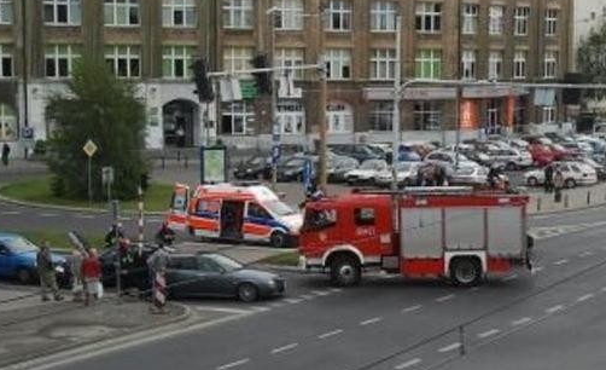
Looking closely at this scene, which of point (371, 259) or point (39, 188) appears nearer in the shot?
point (371, 259)

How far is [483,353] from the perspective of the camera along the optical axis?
75.5 ft

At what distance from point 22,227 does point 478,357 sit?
24.6 meters

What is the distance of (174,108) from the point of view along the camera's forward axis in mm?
79679

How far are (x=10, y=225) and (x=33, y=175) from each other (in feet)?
65.7

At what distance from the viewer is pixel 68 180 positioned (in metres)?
50.7

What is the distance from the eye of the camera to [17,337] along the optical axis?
25558mm

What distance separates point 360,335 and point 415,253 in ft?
23.2

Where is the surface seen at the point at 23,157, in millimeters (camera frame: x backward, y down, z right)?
(-74331, -1704, -17440)

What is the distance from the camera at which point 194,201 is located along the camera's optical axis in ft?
134

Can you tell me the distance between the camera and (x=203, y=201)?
40.6 m

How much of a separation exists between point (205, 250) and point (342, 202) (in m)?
7.15

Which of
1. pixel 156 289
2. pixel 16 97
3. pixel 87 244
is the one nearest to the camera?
pixel 156 289

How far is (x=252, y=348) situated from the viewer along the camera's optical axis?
24.0m

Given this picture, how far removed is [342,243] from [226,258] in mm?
3289

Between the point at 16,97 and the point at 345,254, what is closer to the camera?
the point at 345,254

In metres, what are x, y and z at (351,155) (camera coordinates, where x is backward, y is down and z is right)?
(-66.05, -1.66, 2.74)

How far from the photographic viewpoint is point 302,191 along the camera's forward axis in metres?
55.8

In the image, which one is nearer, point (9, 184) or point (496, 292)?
point (496, 292)

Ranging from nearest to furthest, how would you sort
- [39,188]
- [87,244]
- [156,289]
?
[156,289] → [87,244] → [39,188]

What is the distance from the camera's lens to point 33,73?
74.1 metres

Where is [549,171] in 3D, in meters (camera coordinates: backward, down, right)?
(-56.71, -0.67, 11.96)

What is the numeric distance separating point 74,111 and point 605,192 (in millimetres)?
25176
